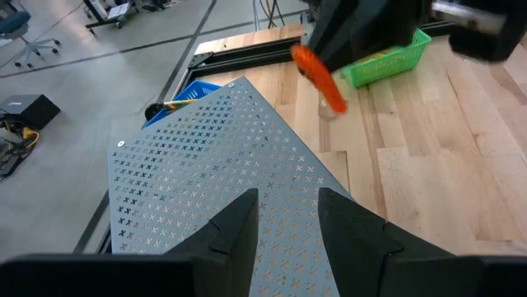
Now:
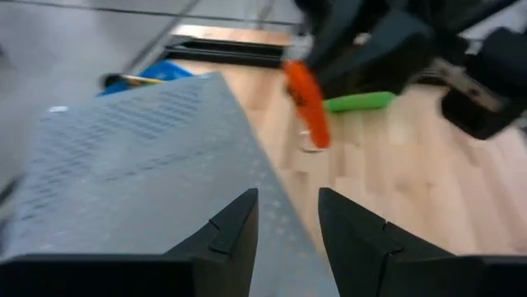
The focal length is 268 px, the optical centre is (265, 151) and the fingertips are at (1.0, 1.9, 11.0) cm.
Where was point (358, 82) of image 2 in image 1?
[363, 46]
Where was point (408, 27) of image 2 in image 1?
out of view
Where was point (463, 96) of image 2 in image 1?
[467, 30]
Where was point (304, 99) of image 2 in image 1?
[312, 75]
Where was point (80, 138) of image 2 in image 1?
[142, 163]
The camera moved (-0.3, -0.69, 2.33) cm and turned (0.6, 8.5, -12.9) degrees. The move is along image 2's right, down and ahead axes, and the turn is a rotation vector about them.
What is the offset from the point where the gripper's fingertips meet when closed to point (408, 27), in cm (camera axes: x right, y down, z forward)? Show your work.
Same point in image 1: out of view, so can't triangulate
Depth ≈ 14.4 cm
Right of the camera = (x - centre x) * depth / focal length = (408 - 265) * 14.4 / 268 = 7.7 cm
Down from the camera = (y - centre y) * depth / focal length = (27 - 151) * 14.4 / 268 = -6.7 cm
From the fingertips = (right, down, depth) - fingertips = (7.7, -6.7, 14.4) - (1.0, 1.9, 11.0) = (6.7, -8.6, 3.4) cm
Is that point where the fingertips would close? no
